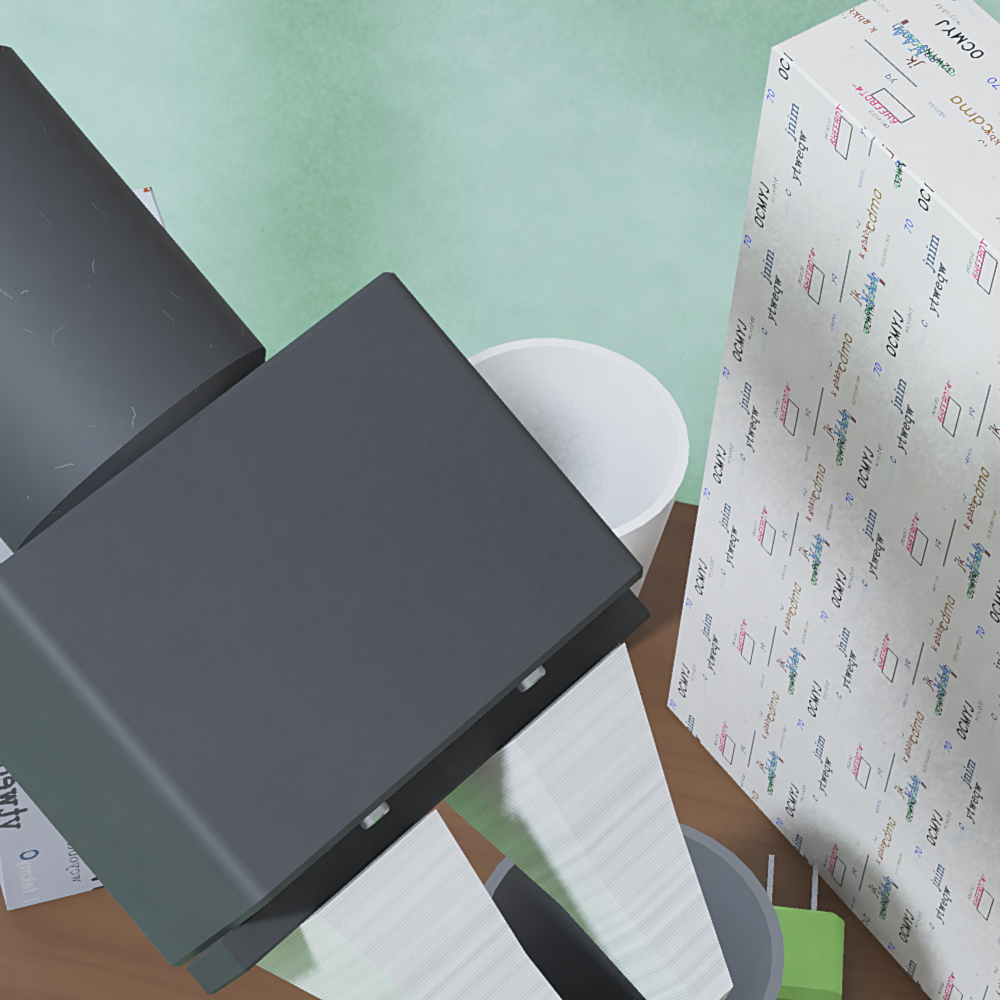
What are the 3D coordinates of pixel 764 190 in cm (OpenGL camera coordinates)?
(6.4, 7.5, -79.0)

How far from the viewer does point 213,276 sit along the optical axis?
1.511 meters

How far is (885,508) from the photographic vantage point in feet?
2.659

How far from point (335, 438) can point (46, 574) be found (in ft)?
0.165

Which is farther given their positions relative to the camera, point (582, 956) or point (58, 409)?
point (582, 956)

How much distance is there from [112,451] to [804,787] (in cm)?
47.0

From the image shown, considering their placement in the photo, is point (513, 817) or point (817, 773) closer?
point (513, 817)

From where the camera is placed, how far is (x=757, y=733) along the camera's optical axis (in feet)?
3.040

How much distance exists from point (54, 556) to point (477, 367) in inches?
18.85

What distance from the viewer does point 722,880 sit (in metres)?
0.823

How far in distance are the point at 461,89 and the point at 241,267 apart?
172mm

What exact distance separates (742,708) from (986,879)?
4.05 inches

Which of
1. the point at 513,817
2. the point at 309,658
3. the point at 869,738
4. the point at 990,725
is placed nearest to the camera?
the point at 309,658

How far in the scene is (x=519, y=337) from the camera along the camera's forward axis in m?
1.494

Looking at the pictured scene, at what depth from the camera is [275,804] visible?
46.6 cm

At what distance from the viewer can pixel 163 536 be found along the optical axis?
0.473 m

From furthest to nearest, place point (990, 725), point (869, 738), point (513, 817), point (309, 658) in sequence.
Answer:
point (869, 738) → point (990, 725) → point (513, 817) → point (309, 658)

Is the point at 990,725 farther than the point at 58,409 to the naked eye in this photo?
Yes

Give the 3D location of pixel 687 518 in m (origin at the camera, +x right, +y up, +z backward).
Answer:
(0.058, -0.006, -1.014)

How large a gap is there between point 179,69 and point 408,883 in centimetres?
97.3

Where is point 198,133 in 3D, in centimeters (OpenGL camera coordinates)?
(-13.3, 16.2, -144.0)

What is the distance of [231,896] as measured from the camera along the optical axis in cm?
46.5

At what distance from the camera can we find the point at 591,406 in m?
0.956
